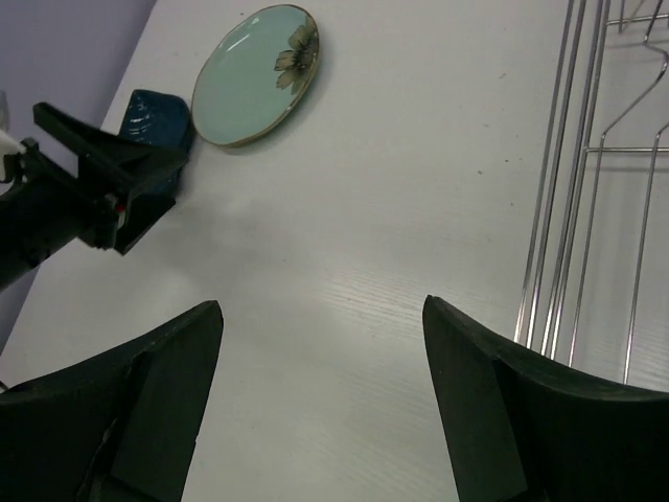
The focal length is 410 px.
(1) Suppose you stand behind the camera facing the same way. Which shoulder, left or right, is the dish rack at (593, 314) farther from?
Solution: left
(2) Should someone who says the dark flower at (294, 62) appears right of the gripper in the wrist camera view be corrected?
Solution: yes
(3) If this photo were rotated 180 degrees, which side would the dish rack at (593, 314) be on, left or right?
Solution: left
